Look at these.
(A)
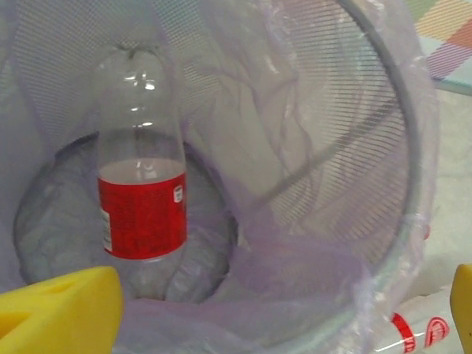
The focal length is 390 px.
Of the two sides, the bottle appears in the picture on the left.
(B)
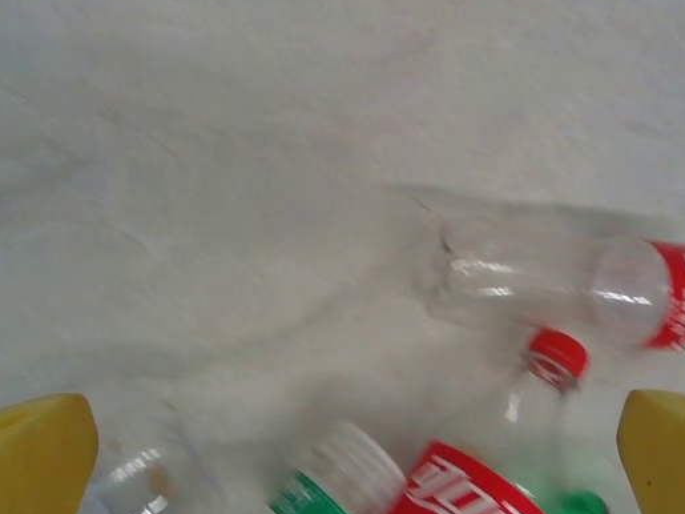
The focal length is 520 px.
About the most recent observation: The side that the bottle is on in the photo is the right.
